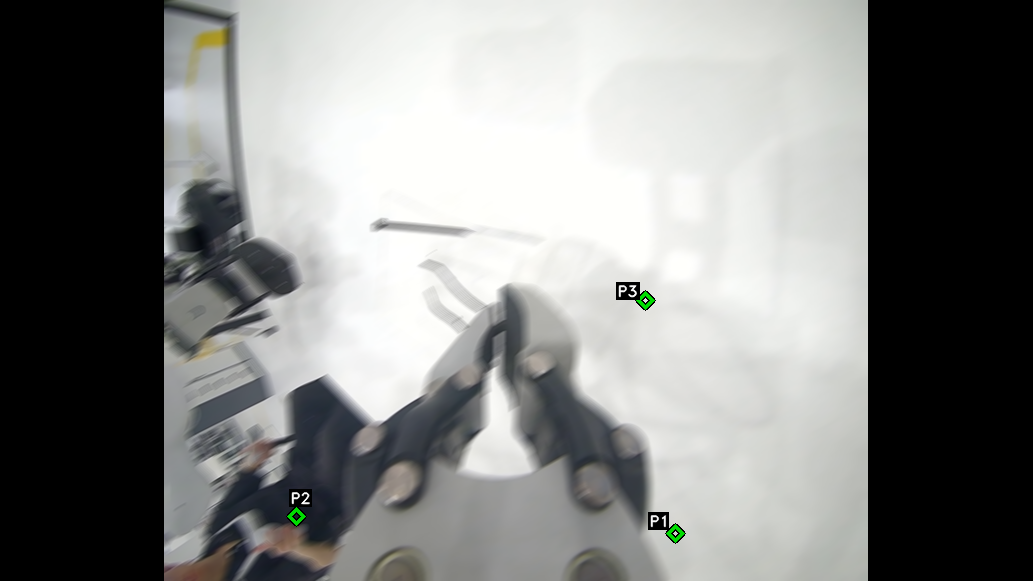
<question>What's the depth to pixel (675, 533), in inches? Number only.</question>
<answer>6.6</answer>
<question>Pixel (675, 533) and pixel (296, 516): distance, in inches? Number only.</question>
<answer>55.3</answer>
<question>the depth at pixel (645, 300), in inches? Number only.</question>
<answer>5.4</answer>
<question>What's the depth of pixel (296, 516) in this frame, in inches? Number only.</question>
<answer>37.2</answer>
